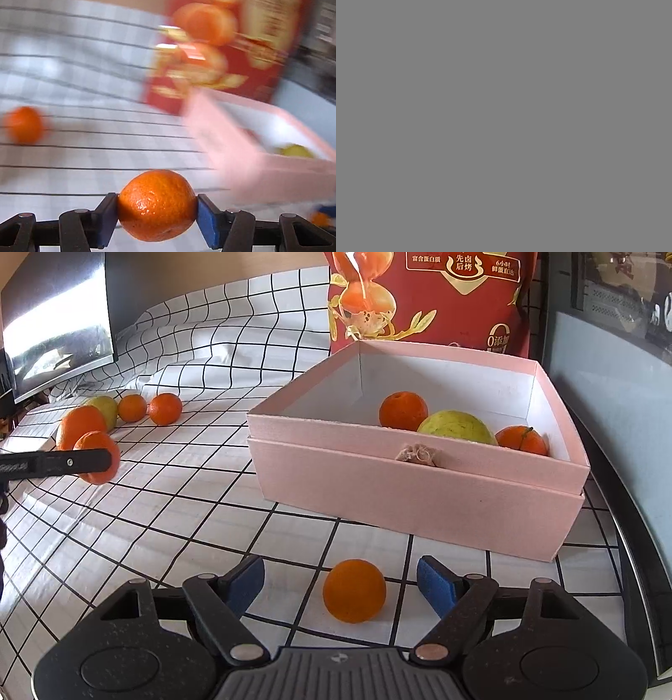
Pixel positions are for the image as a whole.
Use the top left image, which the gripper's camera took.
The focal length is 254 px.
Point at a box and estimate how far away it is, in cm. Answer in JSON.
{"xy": [262, 158], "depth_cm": 24.0}
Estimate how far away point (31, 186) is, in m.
0.21
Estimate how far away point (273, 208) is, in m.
0.28
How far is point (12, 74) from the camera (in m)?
0.32
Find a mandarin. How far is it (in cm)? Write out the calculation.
Position in the image: (156, 205)
Endpoints: (157, 169), (157, 242)
Apparent size = 242 - 169 = 73 px
Physical size ≈ 4.2 cm
Depth = focal length × physical size / apparent size = 254 × 4.2 / 73 = 14.6 cm
